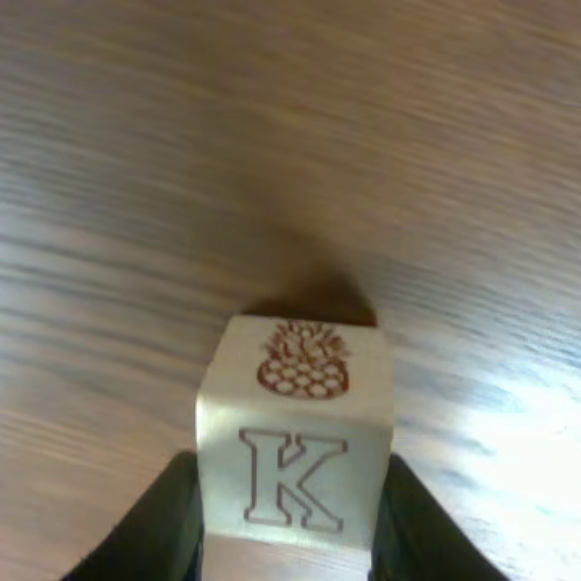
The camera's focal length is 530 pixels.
- Does the pineapple-topped block at pixel column 296, row 397 stretch wider than 1.7 cm?
- Yes
- Need depth of the pineapple-topped block at pixel column 296, row 397 from the camera.
- About 7.9 cm
